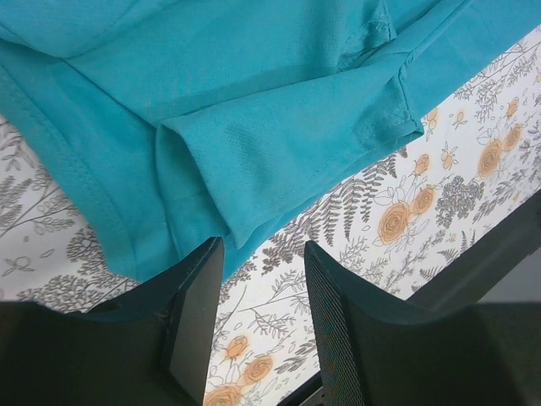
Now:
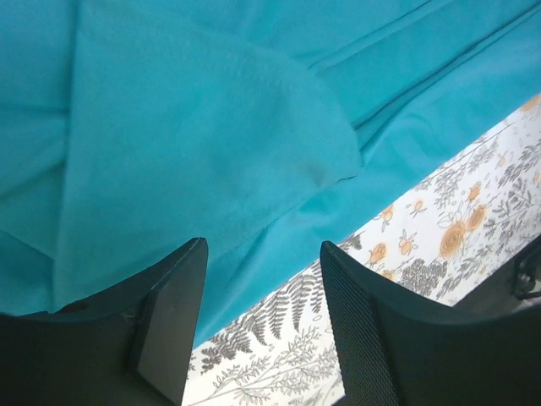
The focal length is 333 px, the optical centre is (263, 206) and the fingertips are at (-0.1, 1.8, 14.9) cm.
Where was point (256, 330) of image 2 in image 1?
[311, 234]
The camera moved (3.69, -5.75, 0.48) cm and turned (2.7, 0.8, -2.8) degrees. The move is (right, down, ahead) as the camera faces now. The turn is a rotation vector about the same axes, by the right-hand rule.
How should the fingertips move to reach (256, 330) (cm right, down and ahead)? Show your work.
Match in image 1: (311, 234)
Lens distortion: small
Without the rotation = (311, 234) rotated by (-2.7, -0.8, 2.8) degrees = (305, 252)
Parallax in y = 252 - 330 = -78 px
Pixels from centre = 252 - 206 = 46 px
Depth = (focal length * move down - pixels from centre * move ahead) / parallax = (333 * (-5.75) - 46 * 0.48) / (-78) = (-1914.75 - 22.08) / (-78) = -1936.83 / (-78) = 24.8 cm
Right of the camera = (x - centre x) * depth / focal length = (256 - 263) * 24.8 / 333 = -0.5 cm
Down from the camera = (y - centre y) * depth / focal length = (330 - 206) * 24.8 / 333 = 9.2 cm
From the fingertips = (right, down, depth) - fingertips = (-0.5, 9.2, 24.8) - (-0.1, 1.8, 14.9) = (-0.4, 7.4, 9.9) cm
Would the fingertips close on that exact spot? no
